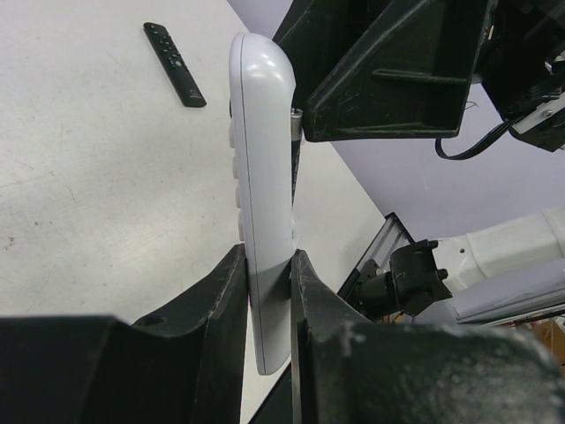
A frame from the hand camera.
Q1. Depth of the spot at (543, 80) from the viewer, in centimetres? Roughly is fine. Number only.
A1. 21

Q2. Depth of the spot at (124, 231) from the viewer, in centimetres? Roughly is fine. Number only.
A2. 36

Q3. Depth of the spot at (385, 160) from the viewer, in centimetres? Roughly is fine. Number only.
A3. 77

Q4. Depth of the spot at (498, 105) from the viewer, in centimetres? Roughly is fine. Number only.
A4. 23

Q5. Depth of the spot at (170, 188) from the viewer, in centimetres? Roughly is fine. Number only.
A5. 42

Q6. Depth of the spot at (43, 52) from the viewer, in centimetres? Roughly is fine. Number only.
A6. 39

